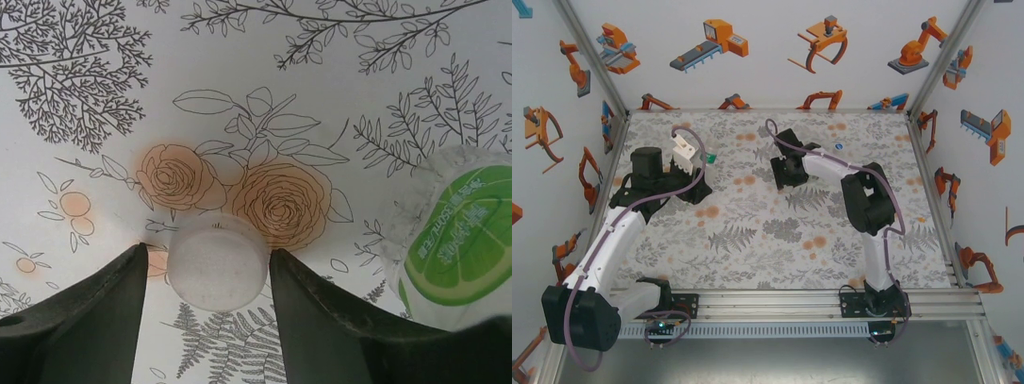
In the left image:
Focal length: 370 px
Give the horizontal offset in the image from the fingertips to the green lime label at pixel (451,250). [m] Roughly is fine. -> 0.07 m right.
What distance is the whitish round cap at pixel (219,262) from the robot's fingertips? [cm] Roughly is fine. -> Roughly 1 cm.
